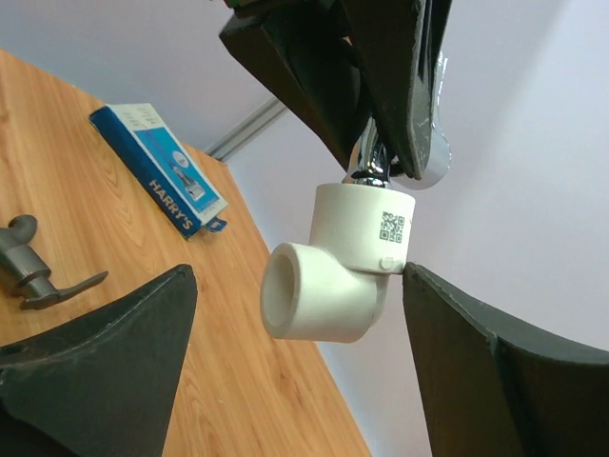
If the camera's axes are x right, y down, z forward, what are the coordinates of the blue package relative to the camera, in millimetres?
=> (-209, -124, 513)
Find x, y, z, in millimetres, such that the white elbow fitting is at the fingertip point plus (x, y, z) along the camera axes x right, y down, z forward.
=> (15, -1, -15)
